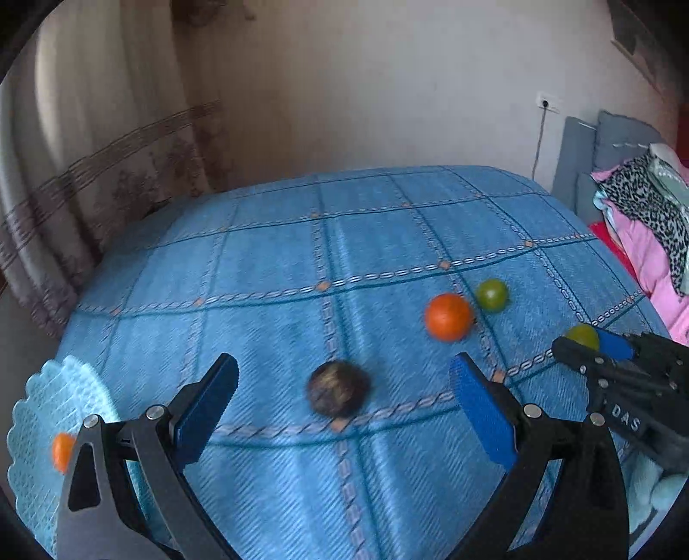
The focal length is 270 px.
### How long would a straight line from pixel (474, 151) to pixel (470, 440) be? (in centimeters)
124.6 centimeters

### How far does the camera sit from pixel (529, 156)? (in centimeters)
101.0 centimeters

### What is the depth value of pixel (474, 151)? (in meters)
1.014 meters

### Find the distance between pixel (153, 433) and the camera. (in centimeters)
5.3 centimeters

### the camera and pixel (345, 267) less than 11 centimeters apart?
no

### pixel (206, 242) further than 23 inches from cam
no

